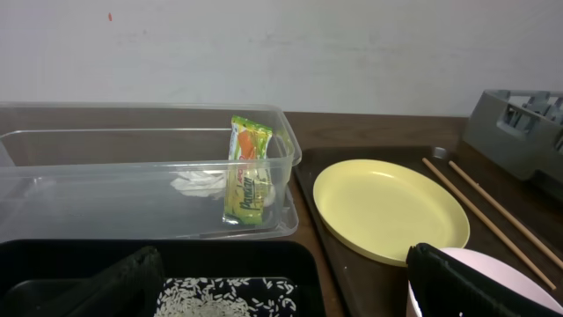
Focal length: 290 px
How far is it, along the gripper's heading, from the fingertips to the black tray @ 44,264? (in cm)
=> It's 10.5 cm.
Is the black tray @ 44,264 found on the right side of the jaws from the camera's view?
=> no
